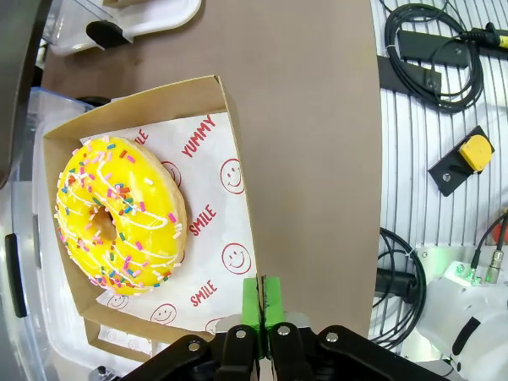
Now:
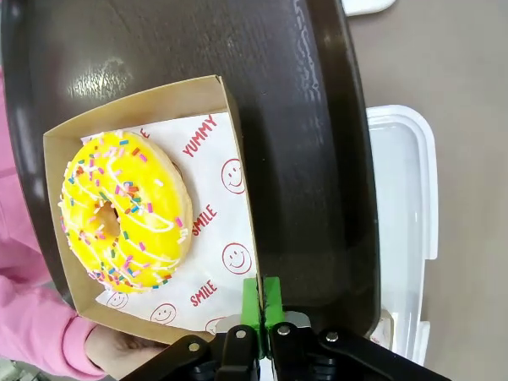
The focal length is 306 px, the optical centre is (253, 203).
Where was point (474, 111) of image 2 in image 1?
[239, 101]
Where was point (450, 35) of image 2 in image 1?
[232, 43]
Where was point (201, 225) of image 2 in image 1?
moved
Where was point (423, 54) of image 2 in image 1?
[204, 58]
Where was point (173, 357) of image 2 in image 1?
on the gripper
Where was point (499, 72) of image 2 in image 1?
[271, 69]
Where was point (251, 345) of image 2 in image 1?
on the gripper
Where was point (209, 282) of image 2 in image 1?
moved
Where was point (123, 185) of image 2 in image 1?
moved
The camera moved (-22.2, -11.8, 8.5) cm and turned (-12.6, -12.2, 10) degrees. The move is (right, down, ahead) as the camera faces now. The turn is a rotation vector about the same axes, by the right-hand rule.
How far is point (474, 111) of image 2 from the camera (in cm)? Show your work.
Same point in image 1: (239, 101)
Lens distortion: too large to triangulate
Depth by eye ≈ 27.3 cm
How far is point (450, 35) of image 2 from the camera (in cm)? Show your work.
Same point in image 1: (232, 43)
Lens distortion: too large to triangulate
Depth by eye ≈ 25.6 cm
